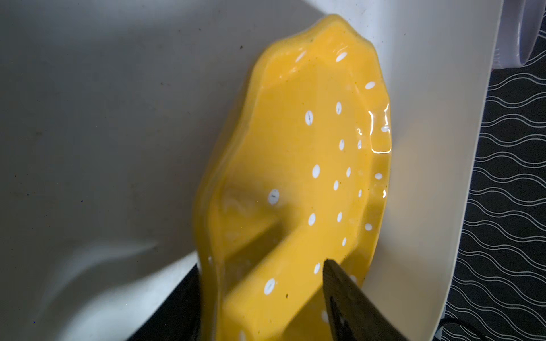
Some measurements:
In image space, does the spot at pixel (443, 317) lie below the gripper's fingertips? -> Yes.
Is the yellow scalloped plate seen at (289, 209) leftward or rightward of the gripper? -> Right, no doubt.
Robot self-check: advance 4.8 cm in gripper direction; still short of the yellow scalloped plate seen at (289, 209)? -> no
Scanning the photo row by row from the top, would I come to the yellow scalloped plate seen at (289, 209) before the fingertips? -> Yes.
